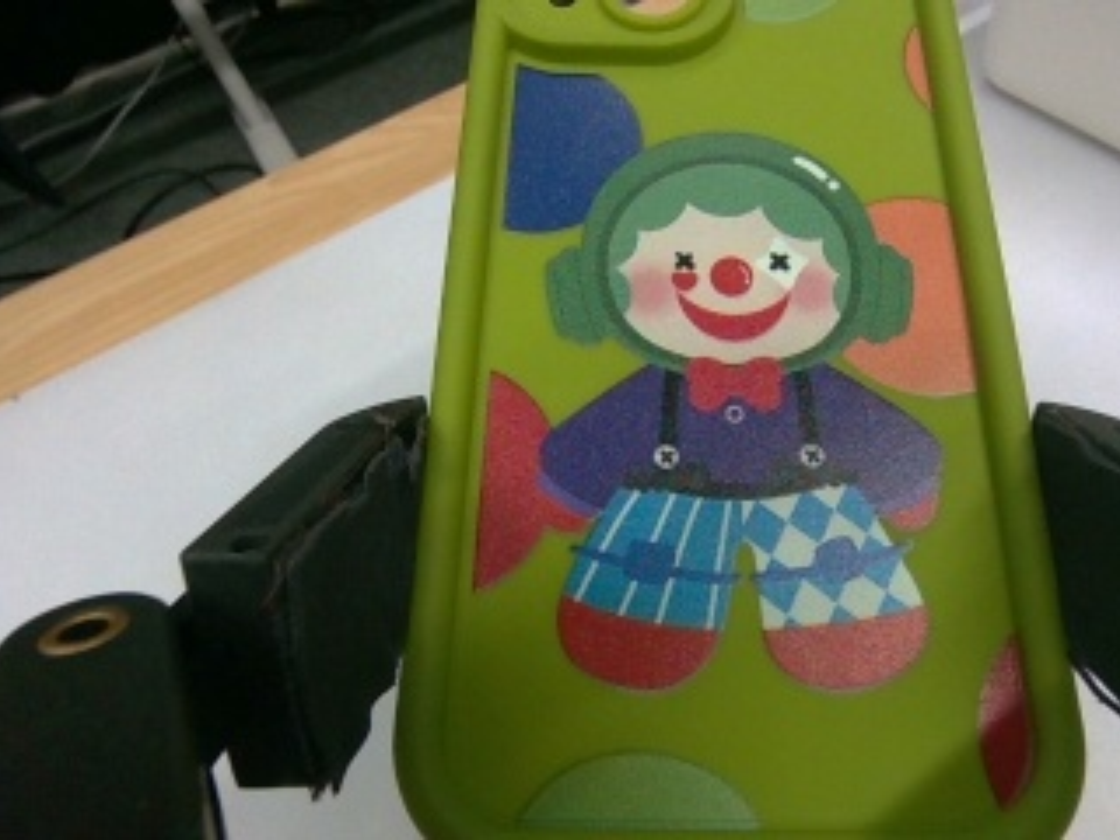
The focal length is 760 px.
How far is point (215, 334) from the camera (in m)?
0.278
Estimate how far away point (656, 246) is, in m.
0.096
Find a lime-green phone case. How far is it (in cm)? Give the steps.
Location: (733, 638)
Opposite edges: (432, 420), (1027, 420)
Span in the image = 1027 - 432 = 595 px
True span: about 6.9 cm
Distance from the camera = focal length * true span / span in the image = 760 * 6.9 / 595 = 8.8 cm
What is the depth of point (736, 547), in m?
0.084
